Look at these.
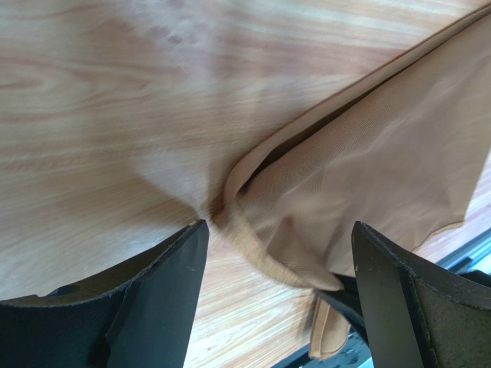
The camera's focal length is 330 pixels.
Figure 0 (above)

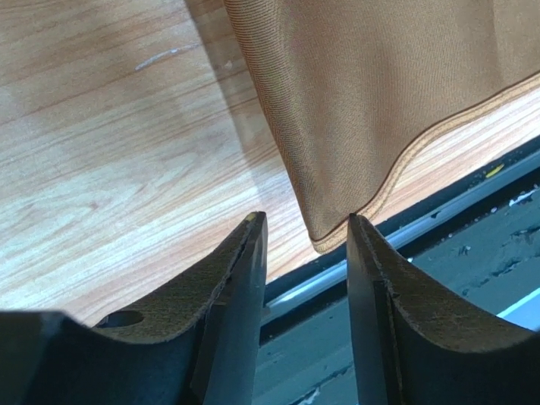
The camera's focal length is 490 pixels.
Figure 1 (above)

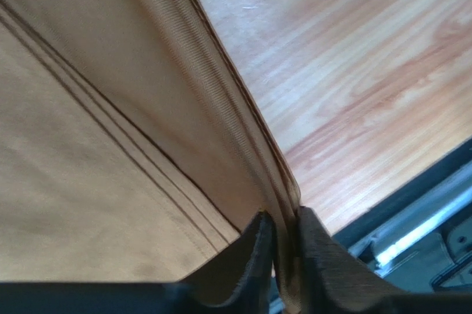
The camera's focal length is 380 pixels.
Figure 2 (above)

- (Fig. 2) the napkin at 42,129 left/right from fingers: 10.1 centimetres left
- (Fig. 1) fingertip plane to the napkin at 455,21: 7.3 centimetres
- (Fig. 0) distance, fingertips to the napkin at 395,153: 12.2 centimetres
